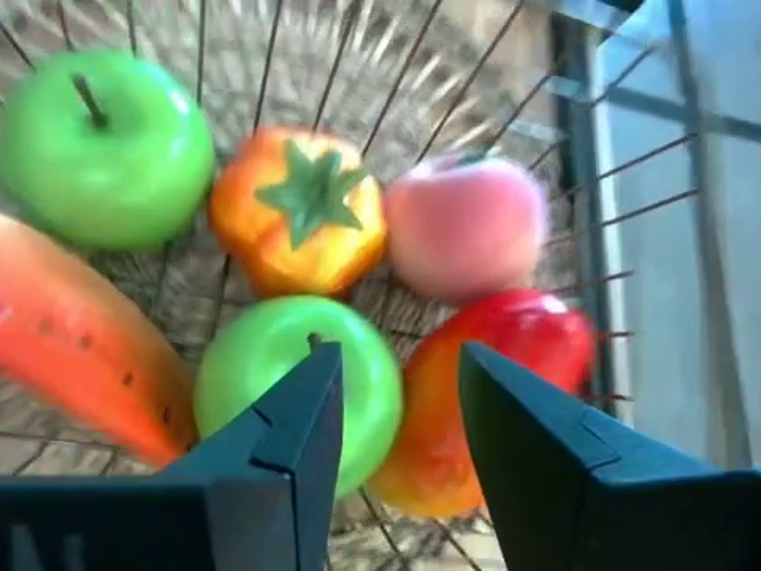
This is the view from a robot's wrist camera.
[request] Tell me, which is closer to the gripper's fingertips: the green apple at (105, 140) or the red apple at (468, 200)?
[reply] The red apple
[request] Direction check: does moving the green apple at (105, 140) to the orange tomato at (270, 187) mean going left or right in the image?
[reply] Right
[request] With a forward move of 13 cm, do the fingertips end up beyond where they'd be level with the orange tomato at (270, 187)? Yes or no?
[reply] Yes
